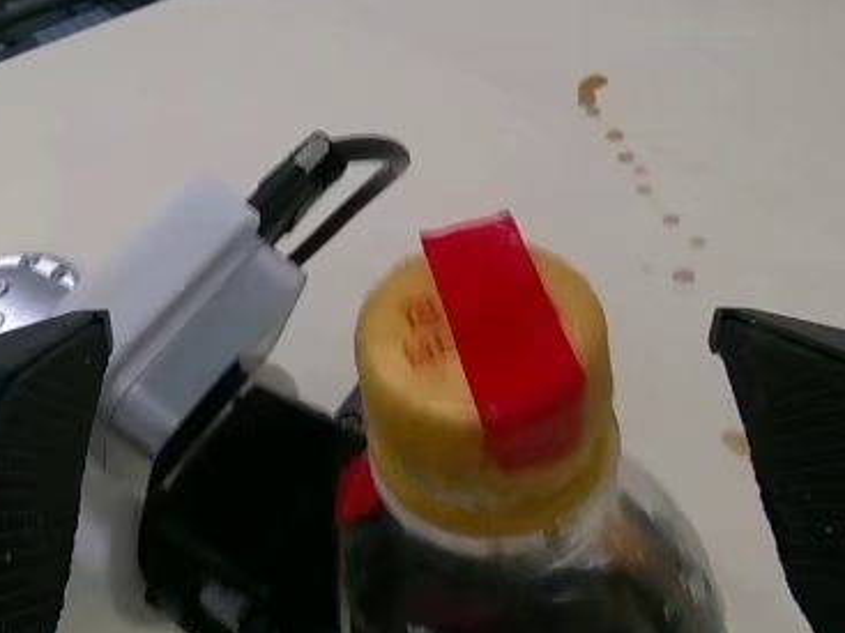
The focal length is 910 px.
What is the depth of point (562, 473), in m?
0.10
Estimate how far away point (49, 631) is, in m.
0.08
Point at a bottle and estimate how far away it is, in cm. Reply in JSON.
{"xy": [452, 523], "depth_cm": 11.2}
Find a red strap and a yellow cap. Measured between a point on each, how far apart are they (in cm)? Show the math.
Red strap: at (523, 369), depth: about 10.2 cm
Yellow cap: at (436, 466), depth: about 10.5 cm
Offset across the image: about 1.5 cm
Depth offset = 10.5 - 10.2 = 0.3 cm
Straight-line distance = sqrt(offset across the image^2 + depth offset^2) = sqrt(1.5^2 + 0.3^2) = 1.5 cm
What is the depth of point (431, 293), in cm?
11.3
